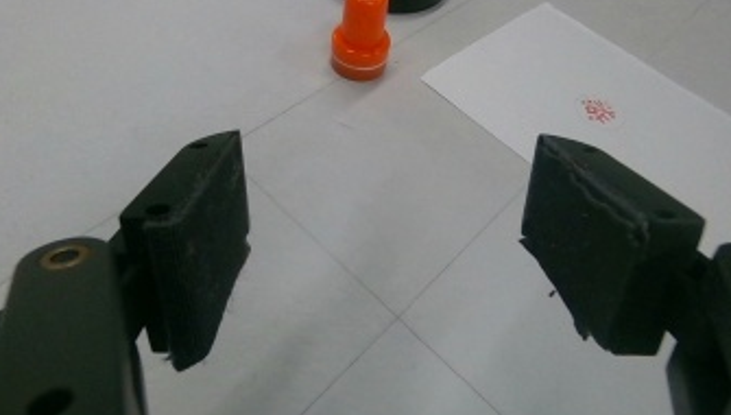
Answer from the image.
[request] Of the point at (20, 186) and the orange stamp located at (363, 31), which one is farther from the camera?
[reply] The orange stamp located at (363, 31) is the more distant one.
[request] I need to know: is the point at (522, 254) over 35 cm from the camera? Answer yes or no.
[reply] no
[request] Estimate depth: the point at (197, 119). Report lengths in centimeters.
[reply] Depth: 18.7 cm.
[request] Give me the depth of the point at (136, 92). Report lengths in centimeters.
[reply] Depth: 19.0 cm.
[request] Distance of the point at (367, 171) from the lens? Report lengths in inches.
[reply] Roughly 7.2 in from the viewpoint.
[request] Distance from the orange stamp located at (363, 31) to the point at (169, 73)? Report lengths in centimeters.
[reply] My estimate is 8.4 cm.
